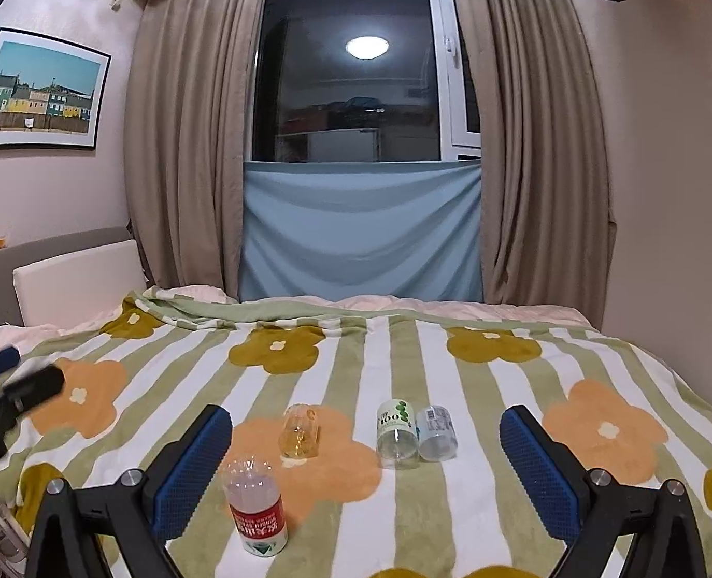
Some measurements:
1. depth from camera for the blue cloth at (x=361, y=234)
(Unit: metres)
The depth is 1.329 m.
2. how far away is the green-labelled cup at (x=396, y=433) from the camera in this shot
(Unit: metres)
0.416 m.
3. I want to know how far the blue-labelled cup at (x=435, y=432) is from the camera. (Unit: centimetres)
Depth: 41.3 cm.
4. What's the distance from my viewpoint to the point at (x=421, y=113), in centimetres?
About 124.0 cm from the camera.
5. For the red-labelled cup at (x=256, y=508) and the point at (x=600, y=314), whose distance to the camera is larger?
Looks like the point at (x=600, y=314).
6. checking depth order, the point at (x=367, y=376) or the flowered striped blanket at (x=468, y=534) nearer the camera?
The flowered striped blanket at (x=468, y=534) is in front.
